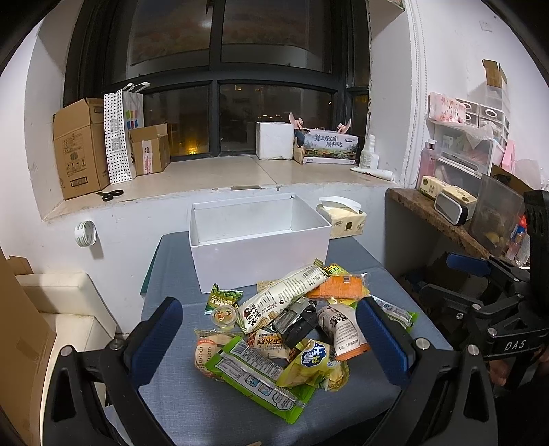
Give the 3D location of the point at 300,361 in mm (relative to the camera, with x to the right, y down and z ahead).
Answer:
(40, 170, 253)

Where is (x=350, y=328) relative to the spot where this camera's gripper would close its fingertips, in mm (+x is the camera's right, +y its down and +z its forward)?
(106, 85, 116)

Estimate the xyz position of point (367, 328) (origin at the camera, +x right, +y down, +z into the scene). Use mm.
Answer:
(50, 47, 93)

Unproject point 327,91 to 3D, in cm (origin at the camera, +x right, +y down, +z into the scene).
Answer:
(33.3, -84.9, 98.3)

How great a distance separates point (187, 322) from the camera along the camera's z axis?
0.344 metres

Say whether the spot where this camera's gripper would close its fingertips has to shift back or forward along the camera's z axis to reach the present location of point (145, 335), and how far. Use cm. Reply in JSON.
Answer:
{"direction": "back", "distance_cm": 6.0}

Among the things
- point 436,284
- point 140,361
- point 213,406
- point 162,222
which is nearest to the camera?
point 140,361

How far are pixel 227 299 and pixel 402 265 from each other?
3.592ft

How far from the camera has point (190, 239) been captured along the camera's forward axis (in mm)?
365

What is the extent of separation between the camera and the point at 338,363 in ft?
0.760

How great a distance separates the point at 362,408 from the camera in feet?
0.689

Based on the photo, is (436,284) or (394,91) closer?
(394,91)

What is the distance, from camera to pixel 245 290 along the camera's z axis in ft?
1.394

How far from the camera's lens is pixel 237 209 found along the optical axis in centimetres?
55.4

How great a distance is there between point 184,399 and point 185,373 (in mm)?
47

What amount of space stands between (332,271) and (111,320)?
944mm

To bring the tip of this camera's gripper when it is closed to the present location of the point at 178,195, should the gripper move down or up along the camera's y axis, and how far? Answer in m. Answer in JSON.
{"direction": "up", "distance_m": 0.158}

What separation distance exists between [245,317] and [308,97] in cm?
116.5

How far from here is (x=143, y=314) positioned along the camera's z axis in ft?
1.145

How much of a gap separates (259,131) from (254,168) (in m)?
0.228

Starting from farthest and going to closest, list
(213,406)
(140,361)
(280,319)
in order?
(280,319), (213,406), (140,361)

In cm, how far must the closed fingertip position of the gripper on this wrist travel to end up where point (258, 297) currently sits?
21.4

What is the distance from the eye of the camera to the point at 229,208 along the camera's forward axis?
21.53 inches

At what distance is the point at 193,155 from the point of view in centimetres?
99.8

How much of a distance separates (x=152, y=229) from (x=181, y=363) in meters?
0.451
